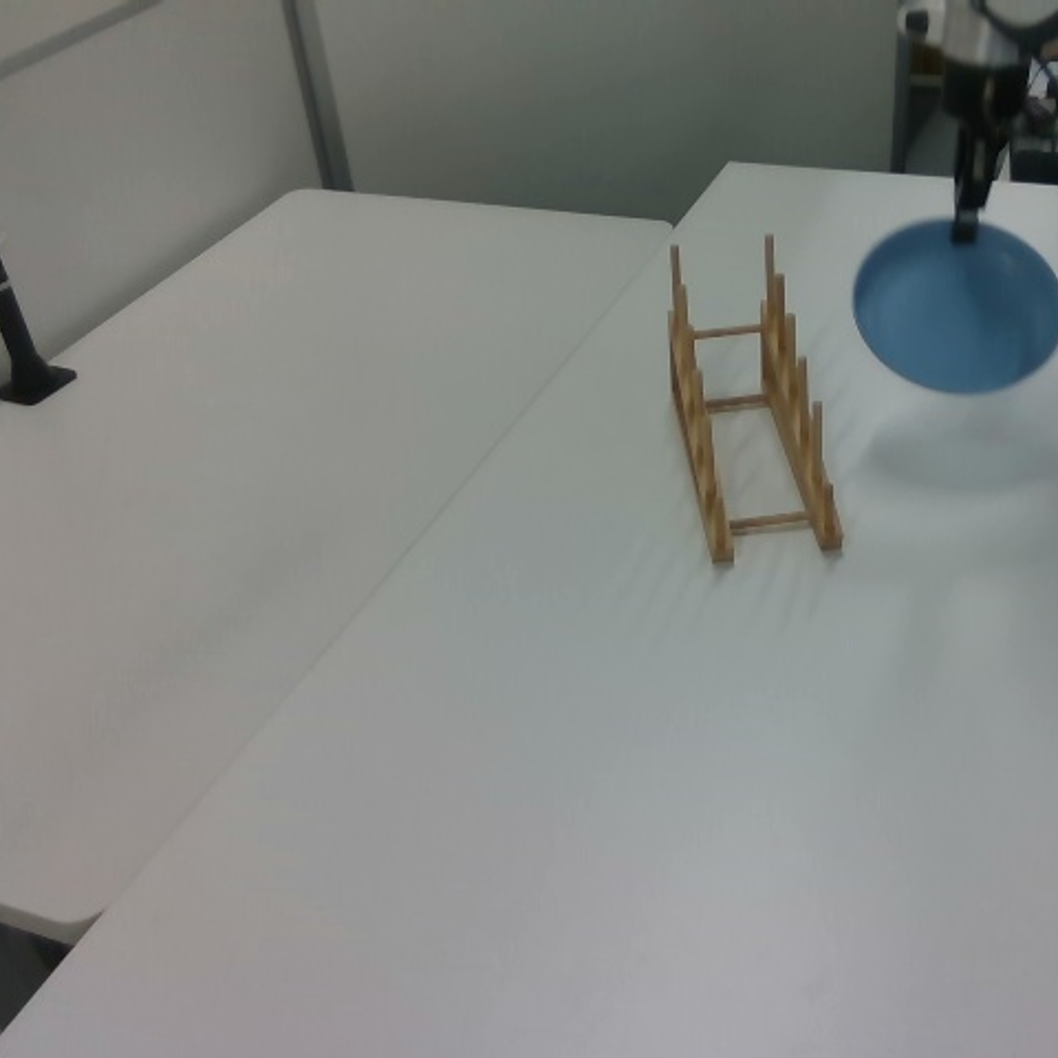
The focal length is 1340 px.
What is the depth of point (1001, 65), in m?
1.17
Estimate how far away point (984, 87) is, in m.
1.18
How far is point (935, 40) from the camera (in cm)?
118.7
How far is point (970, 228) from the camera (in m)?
1.28
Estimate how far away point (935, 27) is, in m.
1.18
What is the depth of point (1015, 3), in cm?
101.2
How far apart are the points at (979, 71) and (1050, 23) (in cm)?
17.8
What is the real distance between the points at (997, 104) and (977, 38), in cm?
6.4
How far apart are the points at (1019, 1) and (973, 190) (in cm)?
22.9
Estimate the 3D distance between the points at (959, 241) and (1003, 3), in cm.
30.6
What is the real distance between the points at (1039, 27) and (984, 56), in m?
0.14
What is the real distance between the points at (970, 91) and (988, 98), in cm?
1.6
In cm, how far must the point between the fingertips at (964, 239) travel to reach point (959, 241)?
1.0
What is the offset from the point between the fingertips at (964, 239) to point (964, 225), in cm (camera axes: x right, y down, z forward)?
-0.6, -0.7, -2.5
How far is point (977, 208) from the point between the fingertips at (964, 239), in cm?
5.8
